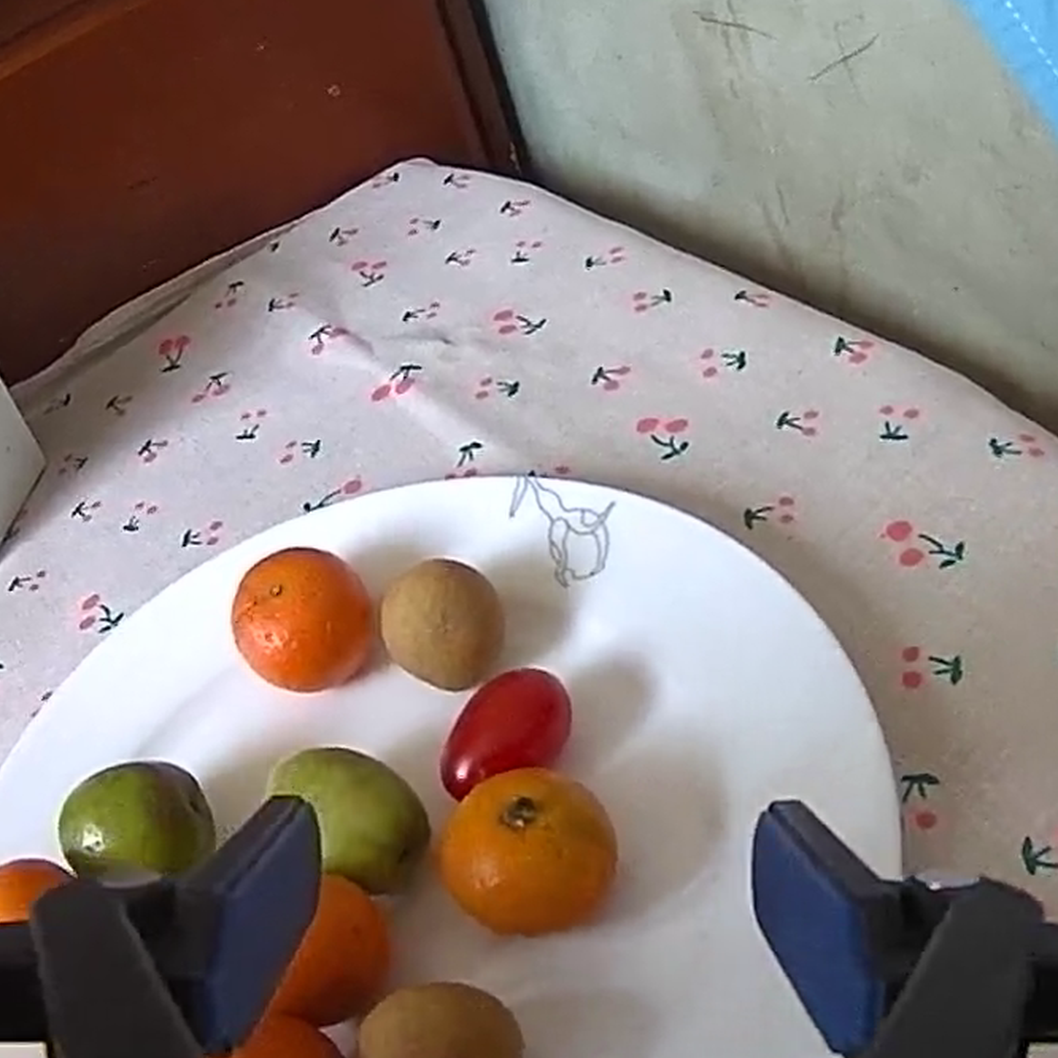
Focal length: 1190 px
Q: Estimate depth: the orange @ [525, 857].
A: 19.9 cm.
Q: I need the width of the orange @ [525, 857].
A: 3.0 cm.
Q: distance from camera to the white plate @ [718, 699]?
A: 23.2 cm.
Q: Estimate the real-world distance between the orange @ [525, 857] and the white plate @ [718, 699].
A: 5.6 cm.
